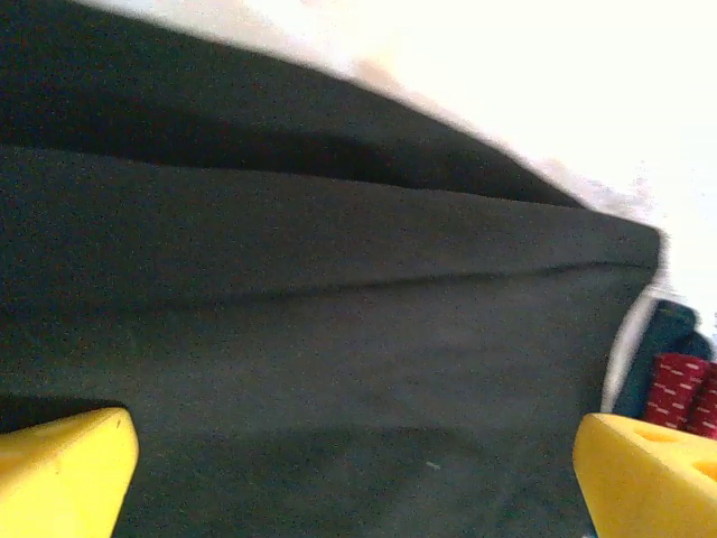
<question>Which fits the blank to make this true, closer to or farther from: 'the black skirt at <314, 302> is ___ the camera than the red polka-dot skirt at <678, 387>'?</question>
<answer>closer to</answer>
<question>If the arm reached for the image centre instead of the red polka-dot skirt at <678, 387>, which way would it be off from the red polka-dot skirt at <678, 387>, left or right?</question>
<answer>left</answer>
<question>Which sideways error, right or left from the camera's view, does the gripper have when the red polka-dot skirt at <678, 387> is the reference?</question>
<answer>left</answer>
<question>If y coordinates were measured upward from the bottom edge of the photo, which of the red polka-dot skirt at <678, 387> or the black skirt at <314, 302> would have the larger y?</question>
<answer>the black skirt</answer>
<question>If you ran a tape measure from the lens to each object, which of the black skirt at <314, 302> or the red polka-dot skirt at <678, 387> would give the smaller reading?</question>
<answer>the black skirt</answer>
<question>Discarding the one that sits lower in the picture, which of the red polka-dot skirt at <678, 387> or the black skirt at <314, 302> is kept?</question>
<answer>the black skirt</answer>
